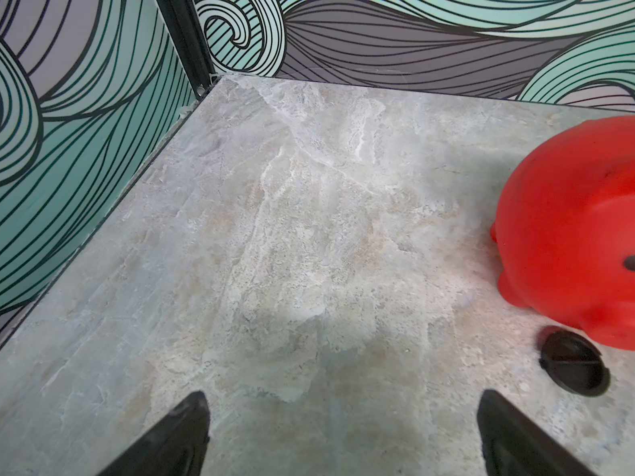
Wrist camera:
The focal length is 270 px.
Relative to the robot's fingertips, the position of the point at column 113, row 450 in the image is lower.
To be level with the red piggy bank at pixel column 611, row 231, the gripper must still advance 4.4 centimetres.
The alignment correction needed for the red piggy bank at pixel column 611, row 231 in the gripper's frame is 11.6 centimetres right and 4.1 centimetres up.
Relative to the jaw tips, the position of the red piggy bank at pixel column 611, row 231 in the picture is higher.
